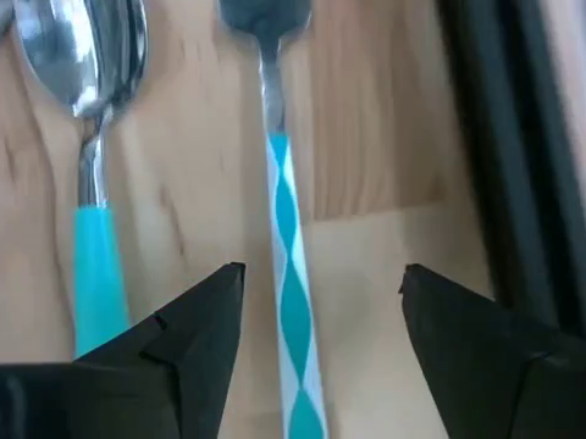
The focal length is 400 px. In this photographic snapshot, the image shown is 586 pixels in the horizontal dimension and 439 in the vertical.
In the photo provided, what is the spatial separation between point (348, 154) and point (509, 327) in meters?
0.07

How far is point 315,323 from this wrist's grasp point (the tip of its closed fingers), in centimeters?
2.1

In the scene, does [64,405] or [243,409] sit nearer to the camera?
[64,405]

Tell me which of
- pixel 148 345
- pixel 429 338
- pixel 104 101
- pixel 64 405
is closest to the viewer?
pixel 64 405

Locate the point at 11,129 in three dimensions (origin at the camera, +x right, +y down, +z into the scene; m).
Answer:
(-0.093, -0.030, 0.129)

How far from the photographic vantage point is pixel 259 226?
0.12 meters

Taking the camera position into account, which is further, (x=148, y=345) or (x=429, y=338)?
(x=429, y=338)

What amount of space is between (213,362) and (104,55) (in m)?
0.10

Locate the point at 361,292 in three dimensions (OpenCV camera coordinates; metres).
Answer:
(0.022, 0.023, 0.124)

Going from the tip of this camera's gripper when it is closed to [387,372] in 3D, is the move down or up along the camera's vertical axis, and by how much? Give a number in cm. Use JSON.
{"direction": "down", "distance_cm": 2.9}

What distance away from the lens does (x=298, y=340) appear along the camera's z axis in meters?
0.12

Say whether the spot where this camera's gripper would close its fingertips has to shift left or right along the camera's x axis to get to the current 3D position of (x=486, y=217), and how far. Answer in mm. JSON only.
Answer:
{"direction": "right", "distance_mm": 49}

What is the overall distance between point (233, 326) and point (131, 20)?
0.313 feet

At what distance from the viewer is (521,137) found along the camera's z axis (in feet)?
0.39

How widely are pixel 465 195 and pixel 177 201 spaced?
90mm

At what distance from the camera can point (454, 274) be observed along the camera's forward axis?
0.12 metres

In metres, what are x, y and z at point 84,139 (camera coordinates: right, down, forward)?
(-0.067, -0.026, 0.128)

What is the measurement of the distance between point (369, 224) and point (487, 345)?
6.0 centimetres

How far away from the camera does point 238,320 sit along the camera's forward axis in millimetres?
98

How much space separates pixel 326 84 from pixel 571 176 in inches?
3.24

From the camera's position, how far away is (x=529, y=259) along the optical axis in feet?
0.38

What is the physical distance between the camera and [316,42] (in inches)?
4.92

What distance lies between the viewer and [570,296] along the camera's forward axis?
12.0 cm

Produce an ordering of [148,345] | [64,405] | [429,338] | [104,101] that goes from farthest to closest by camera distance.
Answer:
[104,101] > [429,338] > [148,345] > [64,405]

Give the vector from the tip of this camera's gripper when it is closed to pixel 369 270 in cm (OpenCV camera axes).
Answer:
(1.3, -0.3, 1.5)

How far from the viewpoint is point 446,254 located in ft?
0.40

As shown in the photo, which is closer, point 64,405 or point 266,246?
point 64,405
